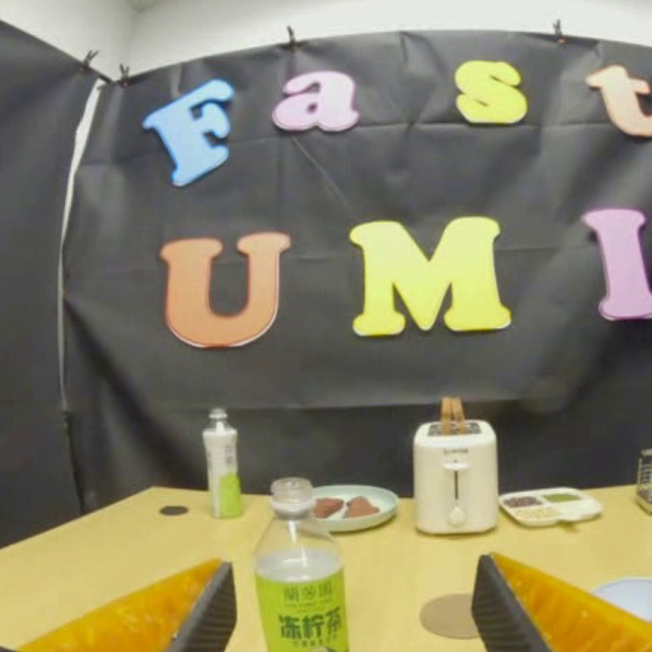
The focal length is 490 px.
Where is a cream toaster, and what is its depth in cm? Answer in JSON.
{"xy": [451, 443], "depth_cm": 67.0}
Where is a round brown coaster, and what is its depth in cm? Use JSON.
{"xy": [445, 614], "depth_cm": 42.3}
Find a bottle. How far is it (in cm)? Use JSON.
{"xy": [297, 554], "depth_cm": 28.1}
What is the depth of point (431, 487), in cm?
68.0
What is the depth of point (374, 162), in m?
1.008
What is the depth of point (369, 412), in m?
1.007
